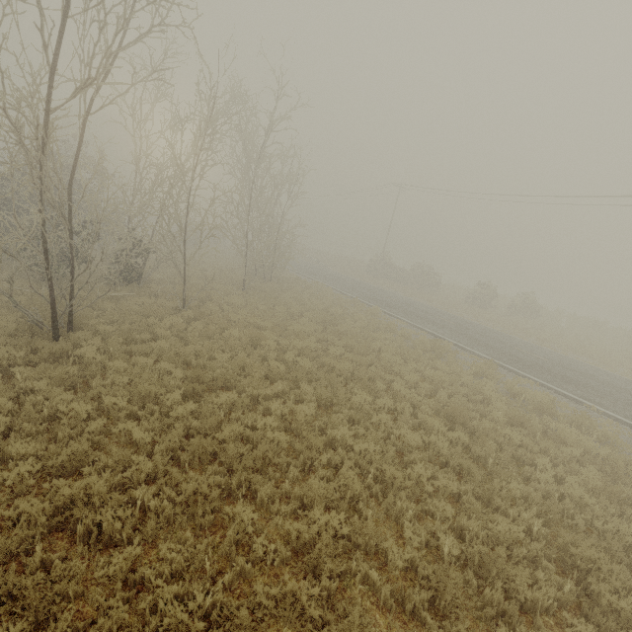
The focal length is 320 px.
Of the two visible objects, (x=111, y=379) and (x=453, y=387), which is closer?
(x=111, y=379)

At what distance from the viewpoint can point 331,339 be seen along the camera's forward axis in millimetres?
14500

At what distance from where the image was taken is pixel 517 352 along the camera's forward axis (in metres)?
17.4

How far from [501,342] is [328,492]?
669 inches

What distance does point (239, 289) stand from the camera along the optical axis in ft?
68.3

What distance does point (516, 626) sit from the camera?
14.2 ft

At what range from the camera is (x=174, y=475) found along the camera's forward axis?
17.7 ft

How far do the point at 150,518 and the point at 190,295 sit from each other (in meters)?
13.6

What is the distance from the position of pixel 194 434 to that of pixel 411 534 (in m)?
4.72

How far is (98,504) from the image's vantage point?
457 cm

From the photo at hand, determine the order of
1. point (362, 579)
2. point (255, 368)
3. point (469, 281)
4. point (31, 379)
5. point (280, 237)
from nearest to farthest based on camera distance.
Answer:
point (362, 579) < point (31, 379) < point (255, 368) < point (280, 237) < point (469, 281)

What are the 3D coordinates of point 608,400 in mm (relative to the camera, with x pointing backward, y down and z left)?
(-12789, 3417, -11850)

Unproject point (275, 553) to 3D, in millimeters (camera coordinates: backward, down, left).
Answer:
(-4824, 3626, 626)

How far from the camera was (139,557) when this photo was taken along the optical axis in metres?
4.51

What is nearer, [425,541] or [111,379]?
[425,541]

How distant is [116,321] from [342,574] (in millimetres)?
11683

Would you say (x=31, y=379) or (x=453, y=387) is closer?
(x=31, y=379)

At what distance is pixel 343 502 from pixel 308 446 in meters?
1.53

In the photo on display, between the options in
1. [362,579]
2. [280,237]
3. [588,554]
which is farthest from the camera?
[280,237]

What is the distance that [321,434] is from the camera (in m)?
7.93

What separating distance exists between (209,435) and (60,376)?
4080 mm

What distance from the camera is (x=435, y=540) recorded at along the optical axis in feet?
17.3

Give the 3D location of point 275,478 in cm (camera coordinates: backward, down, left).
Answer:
(-627, 322, 81)
